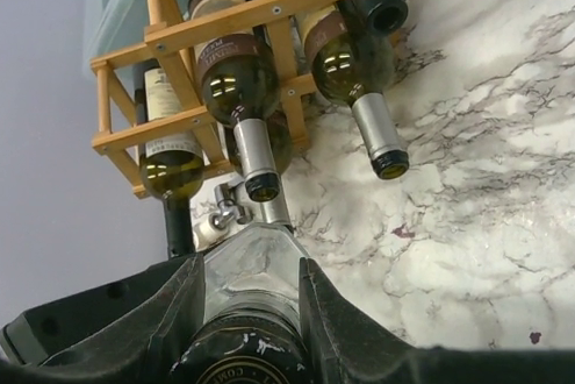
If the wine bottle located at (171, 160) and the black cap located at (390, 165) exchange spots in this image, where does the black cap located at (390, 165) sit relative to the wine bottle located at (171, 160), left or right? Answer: Left.
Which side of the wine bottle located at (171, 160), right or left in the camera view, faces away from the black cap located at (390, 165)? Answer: Left.
